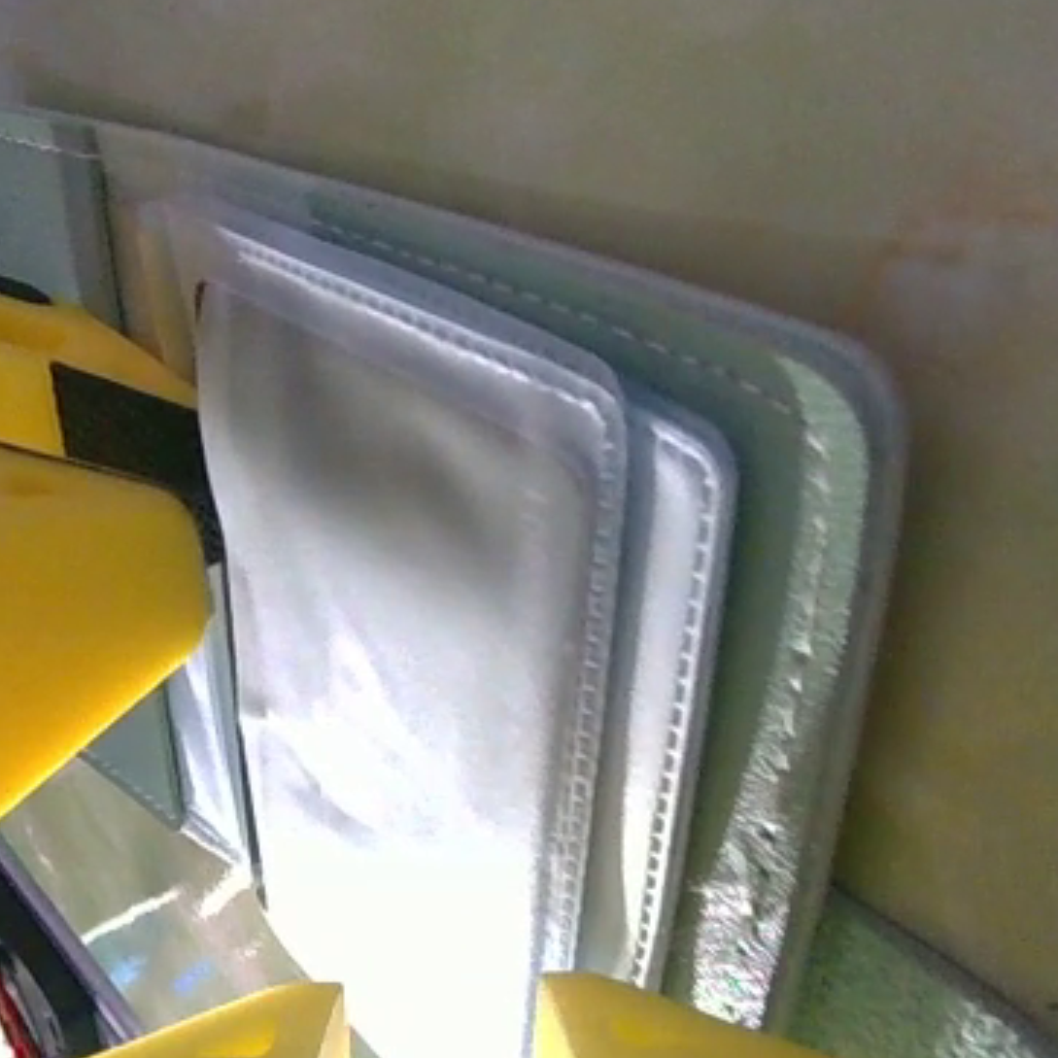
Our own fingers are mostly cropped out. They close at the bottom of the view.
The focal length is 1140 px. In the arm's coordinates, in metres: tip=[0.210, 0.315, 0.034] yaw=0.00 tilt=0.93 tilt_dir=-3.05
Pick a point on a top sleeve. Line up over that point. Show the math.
Top sleeve: pixel (415, 616)
Spot straight below the gripper: (547, 962)
Error right in the picture: about -0.018 m
Error up in the picture: about 0.027 m
Picture right, in the arm's axes = (cos(yaw), sin(yaw)) = (cos(0.00), sin(0.00)) = (1.000, 0.000)
Picture up, in the arm's axes = (-sin(yaw), cos(yaw)) = (0.000, 1.000)
Move = error right * picture right + error up * picture up = -0.018 * (1.000, 0.000) + 0.027 * (0.000, 1.000) = (-0.018, 0.027) m
New position = tip + move = (0.210, 0.315) + (-0.018, 0.027) = (0.192, 0.342) m
Distance to move = sqrt((-0.018)^2 + 0.027^2) = 0.032 m
Lined up before moving (within 0.02 m)? 0.032 >= 0.02, so no
